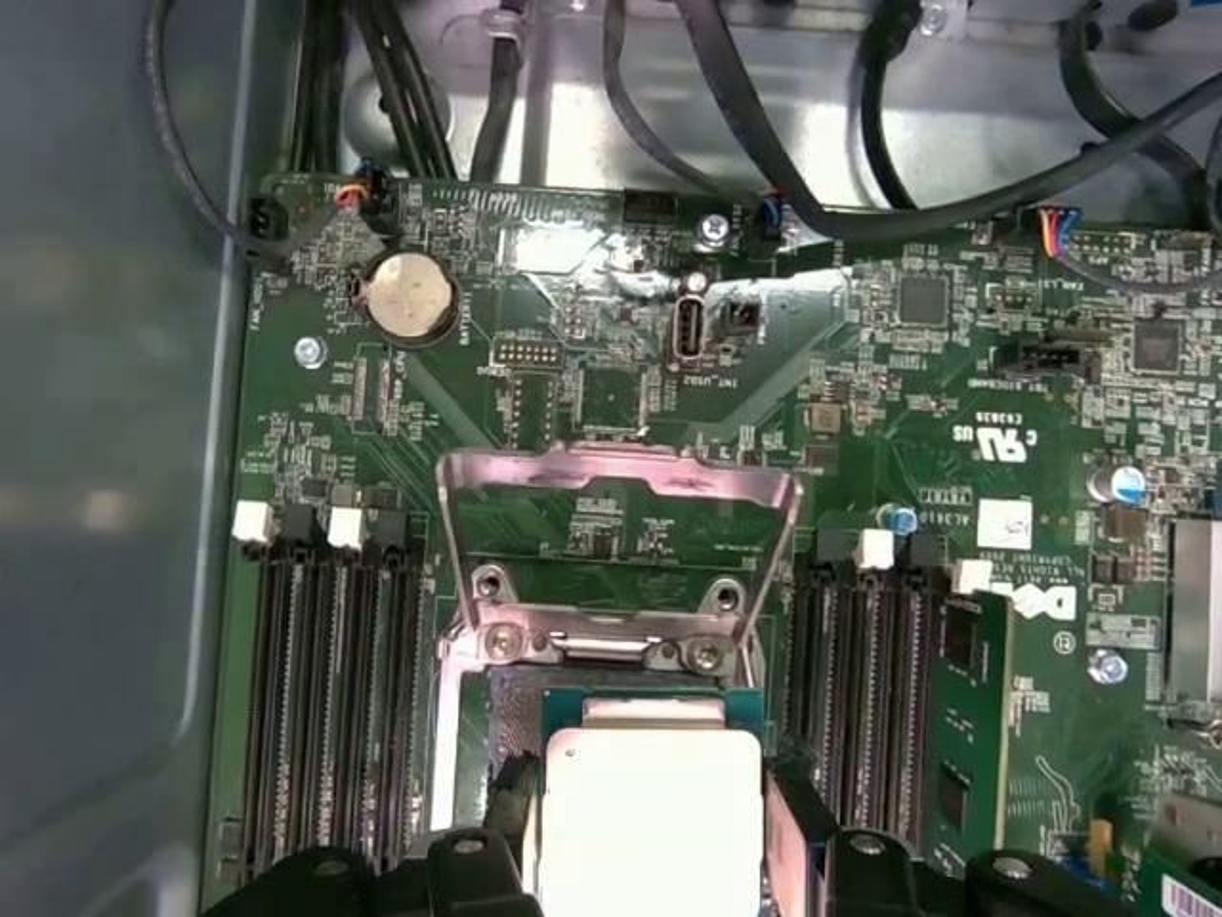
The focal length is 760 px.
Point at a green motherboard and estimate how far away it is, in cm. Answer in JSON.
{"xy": [951, 396], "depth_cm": 18.3}
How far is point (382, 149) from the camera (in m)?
0.199
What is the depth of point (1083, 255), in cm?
18.5
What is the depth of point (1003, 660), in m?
0.148
